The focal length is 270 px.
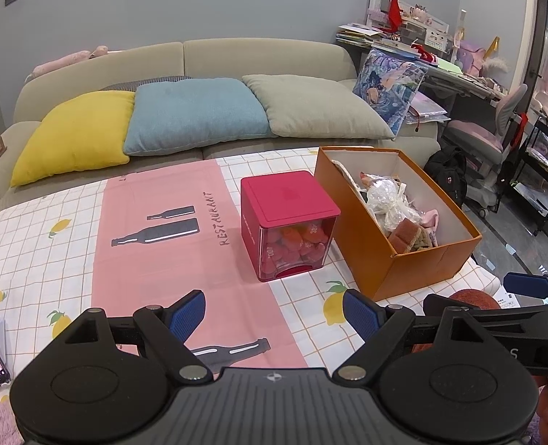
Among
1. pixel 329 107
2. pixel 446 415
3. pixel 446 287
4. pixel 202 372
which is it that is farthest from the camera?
pixel 329 107

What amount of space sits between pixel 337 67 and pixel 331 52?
0.099 metres

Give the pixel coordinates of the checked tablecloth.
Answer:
[33,248]

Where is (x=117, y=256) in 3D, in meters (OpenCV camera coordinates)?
(-0.275, 0.059, 0.412)

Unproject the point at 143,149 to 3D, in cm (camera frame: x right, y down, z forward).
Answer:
(-34.1, -19.2, 62.3)

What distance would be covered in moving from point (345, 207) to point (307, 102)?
0.481 metres

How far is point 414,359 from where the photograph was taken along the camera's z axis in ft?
0.197

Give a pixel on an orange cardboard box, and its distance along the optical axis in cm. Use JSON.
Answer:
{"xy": [413, 268], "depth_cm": 34.3}

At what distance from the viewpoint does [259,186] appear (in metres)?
0.388

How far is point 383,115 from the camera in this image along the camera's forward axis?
919 millimetres

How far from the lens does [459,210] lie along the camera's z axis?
40.1cm

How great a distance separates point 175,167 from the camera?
0.628m

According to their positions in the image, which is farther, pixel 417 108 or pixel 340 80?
pixel 340 80

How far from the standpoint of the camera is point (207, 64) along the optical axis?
1.118 metres

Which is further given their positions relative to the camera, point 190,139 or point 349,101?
point 349,101

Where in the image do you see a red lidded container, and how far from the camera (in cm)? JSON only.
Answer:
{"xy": [289, 223], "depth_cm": 33.7}

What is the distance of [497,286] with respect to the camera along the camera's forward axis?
43.4 centimetres

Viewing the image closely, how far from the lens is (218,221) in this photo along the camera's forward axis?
1.624 feet

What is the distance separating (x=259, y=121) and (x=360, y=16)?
136.6 cm

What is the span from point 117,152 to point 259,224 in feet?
1.654
